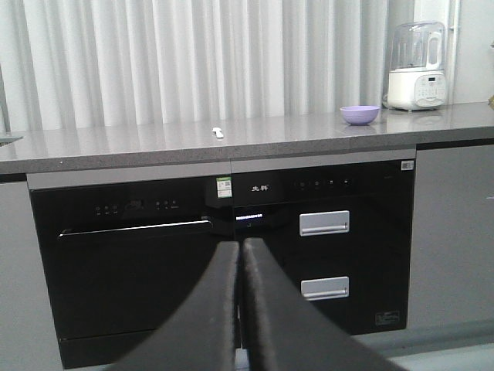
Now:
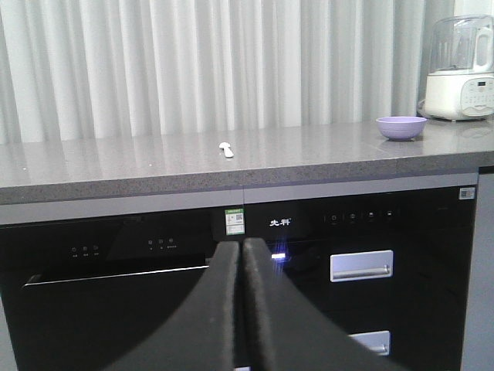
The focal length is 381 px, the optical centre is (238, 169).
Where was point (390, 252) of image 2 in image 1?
[347, 212]
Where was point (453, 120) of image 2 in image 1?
[409, 110]
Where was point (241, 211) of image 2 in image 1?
[229, 179]
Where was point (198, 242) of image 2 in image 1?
[195, 203]
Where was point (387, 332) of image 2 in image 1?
[347, 278]
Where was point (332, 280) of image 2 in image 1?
[301, 234]
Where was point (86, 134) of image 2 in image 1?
[98, 123]
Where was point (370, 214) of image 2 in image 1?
[331, 182]
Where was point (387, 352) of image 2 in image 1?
[346, 294]
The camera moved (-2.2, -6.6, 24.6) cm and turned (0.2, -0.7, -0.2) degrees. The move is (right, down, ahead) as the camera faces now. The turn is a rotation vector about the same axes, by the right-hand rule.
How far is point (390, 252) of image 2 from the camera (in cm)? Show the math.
Match in image 1: (347, 212)
Lens distortion: small
Corrected for the turn = (347, 212) rotated by (-0.2, 0.7, 0.2) degrees = (352, 214)
Disparity in x = 352 − 390 = -38 px
Pixels from centre = 352 − 238 = 114 px
Depth = (focal length × move right − pixels from centre × move ahead) ÷ disparity = (381 × (-2.2) − 114 × 24.6) ÷ (-38) = (-838.2 − 2804.4) ÷ (-38) = -3642.6 ÷ (-38) = 95.9 cm
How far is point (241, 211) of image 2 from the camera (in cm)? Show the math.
Match in image 1: (229, 179)
Lens distortion: small
Corrected for the turn = (229, 179) rotated by (-0.2, 0.7, 0.2) degrees = (234, 180)
Disparity in y = 180 − 211 = -31 px
Pixels from centre = 180 − 169 = 11 px
Depth = (focal length × move down − pixels from centre × move ahead) ÷ disparity = (381 × (-6.6) − 11 × 24.6) ÷ (-31) = (-2514.6 − 270.6) ÷ (-31) = -2785.2 ÷ (-31) = 89.8 cm
